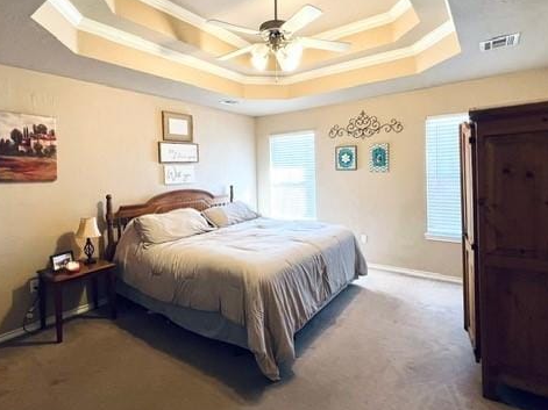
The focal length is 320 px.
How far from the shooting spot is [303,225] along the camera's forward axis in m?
3.89

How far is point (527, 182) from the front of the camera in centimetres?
184

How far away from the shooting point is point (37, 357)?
101 inches

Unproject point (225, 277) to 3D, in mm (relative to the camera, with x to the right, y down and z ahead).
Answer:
(-376, 534, 2434)

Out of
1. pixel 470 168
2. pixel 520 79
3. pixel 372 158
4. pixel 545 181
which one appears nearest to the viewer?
pixel 545 181

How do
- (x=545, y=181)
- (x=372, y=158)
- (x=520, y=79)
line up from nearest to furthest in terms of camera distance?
(x=545, y=181) → (x=520, y=79) → (x=372, y=158)

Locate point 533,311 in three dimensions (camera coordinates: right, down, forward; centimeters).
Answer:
(148, 60, 191)

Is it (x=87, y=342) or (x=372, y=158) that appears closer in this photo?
(x=87, y=342)

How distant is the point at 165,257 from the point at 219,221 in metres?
1.23

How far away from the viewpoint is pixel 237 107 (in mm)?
4806

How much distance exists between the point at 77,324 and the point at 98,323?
0.62 ft

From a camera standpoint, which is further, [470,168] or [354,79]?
[354,79]

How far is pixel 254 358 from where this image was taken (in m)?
2.54

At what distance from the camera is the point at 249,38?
342cm

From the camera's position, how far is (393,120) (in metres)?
4.27

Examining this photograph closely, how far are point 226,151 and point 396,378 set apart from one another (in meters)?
3.79

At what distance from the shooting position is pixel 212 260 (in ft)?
8.42

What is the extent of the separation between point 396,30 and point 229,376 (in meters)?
3.49

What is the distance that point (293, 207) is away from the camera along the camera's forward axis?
5494 mm

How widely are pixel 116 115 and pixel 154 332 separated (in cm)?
240

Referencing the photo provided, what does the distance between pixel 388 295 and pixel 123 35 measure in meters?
3.87

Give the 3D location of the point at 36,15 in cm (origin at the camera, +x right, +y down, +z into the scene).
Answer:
(-160, -128, 198)

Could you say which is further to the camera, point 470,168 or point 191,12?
point 191,12
